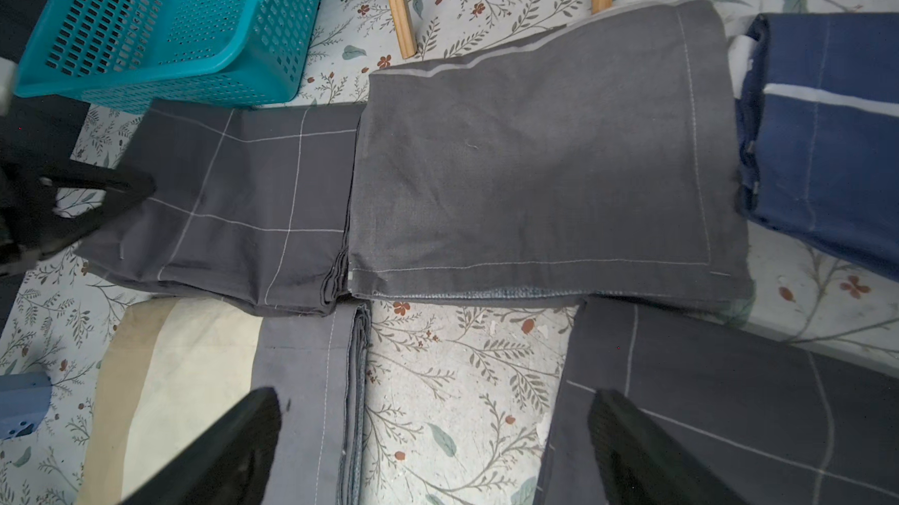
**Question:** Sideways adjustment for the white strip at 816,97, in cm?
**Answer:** right 24.1

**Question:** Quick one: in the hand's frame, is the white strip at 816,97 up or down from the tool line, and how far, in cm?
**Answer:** up 5.1

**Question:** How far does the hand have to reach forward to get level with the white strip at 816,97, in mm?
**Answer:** 168

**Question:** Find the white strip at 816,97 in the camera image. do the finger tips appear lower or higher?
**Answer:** lower

